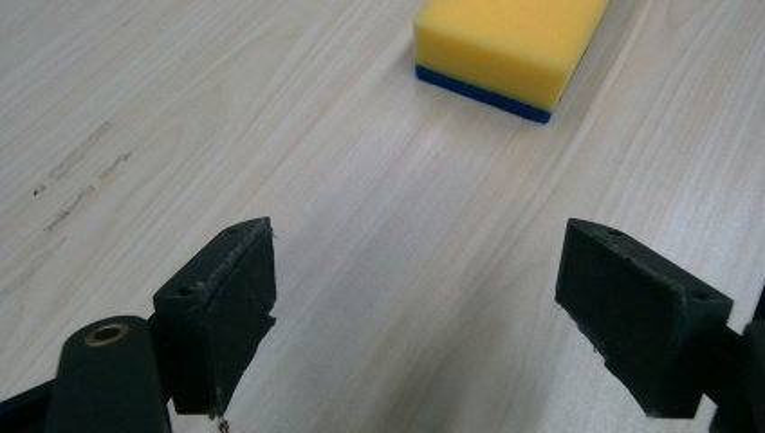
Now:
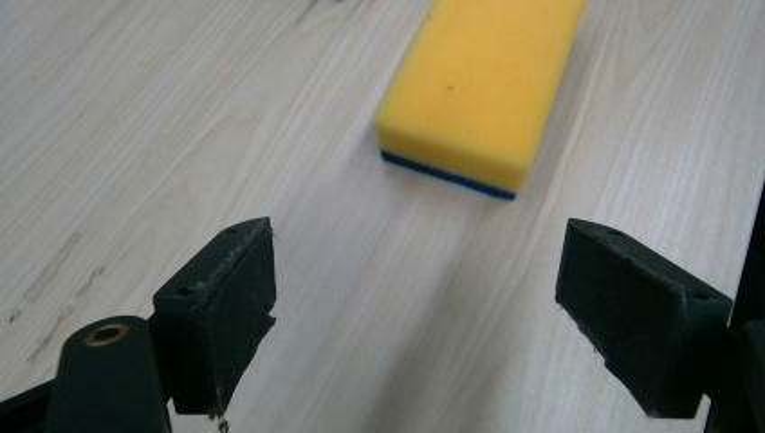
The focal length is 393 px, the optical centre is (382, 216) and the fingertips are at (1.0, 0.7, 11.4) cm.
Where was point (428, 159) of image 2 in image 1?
[463, 71]
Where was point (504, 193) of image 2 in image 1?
[537, 114]
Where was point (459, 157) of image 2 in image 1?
[495, 64]
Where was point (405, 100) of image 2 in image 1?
[446, 6]
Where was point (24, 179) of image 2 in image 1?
[67, 72]
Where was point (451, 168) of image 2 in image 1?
[486, 82]
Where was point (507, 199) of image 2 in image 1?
[540, 122]
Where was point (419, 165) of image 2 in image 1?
[453, 80]
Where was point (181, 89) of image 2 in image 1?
[227, 5]
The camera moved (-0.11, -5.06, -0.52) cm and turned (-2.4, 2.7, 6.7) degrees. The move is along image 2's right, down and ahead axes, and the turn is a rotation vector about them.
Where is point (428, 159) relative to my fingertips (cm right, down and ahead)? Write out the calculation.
Match in image 1: (463, 71)
Lens distortion: small
Without the rotation = (463, 71) rotated by (2.4, -2.7, -6.7) degrees = (427, 46)
Disparity in y = 46 - 159 = -113 px
Pixels from centre = 46 - 216 = -170 px
Depth = (focal length * move down - pixels from centre * move ahead) / disparity = (393 * (-5.06) - (-170) * (-0.52)) / (-113) = (-1988.58 - 88.4) / (-113) = -2076.98 / (-113) = 18.4 cm
Right of the camera = (x - centre x) * depth / focal length = (428 - 382) * 18.4 / 393 = 2.2 cm
Down from the camera = (y - centre y) * depth / focal length = (159 - 216) * 18.4 / 393 = -2.7 cm
Offset = (right, down, depth) - fingertips = (2.2, -2.7, 18.4) - (1.0, 0.7, 11.4) = (1.2, -3.4, 7.0) cm
Between the fingers? no
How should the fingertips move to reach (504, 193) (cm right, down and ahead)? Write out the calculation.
Match in image 1: (537, 114)
Lens distortion: small
Without the rotation = (537, 114) rotated by (2.4, -2.7, -6.7) degrees = (504, 82)
Disparity in y = 82 - 193 = -111 px
Pixels from centre = 82 - 216 = -134 px
Depth = (focal length * move down - pixels from centre * move ahead) / disparity = (393 * (-5.06) - (-134) * (-0.52)) / (-111) = (-1988.58 - 69.68) / (-111) = -2058.26 / (-111) = 18.5 cm
Right of the camera = (x - centre x) * depth / focal length = (504 - 382) * 18.5 / 393 = 5.7 cm
Down from the camera = (y - centre y) * depth / focal length = (193 - 216) * 18.5 / 393 = -1.1 cm
Offset = (right, down, depth) - fingertips = (5.7, -1.1, 18.5) - (1.0, 0.7, 11.4) = (4.7, -1.8, 7.1) cm
Between the fingers? no
